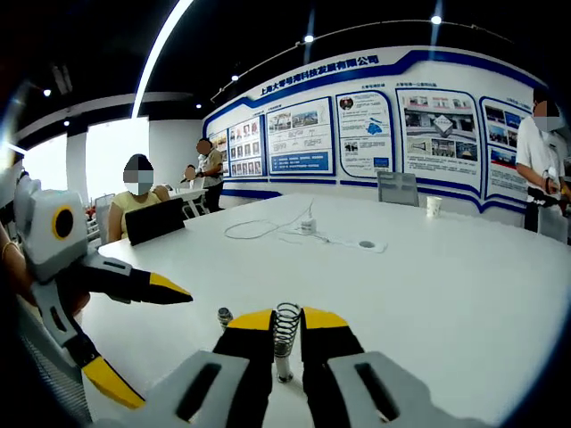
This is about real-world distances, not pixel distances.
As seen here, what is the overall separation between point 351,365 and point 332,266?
30.9cm

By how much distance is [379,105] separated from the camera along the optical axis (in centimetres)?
163.4

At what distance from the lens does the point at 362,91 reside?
5.549 ft

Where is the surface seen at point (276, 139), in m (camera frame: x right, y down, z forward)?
(-0.202, -1.277, 2.756)

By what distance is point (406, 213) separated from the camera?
2.294 ft

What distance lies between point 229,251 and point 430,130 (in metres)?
2.107

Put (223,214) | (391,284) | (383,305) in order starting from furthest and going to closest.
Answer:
(223,214), (391,284), (383,305)

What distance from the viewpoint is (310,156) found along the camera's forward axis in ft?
8.061

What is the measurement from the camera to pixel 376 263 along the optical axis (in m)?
0.341

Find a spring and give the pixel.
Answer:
(285,333)

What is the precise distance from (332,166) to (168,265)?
88.35 inches

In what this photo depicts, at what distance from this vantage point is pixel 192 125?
3.943 m

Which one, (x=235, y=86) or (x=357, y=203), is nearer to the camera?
(x=357, y=203)

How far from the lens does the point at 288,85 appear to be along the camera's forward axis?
228.9 cm

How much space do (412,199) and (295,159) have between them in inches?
66.93

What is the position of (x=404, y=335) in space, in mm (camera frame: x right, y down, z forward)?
(140, 140, 163)

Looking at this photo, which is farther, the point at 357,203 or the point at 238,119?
the point at 238,119

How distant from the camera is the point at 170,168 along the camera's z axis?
12.369 feet
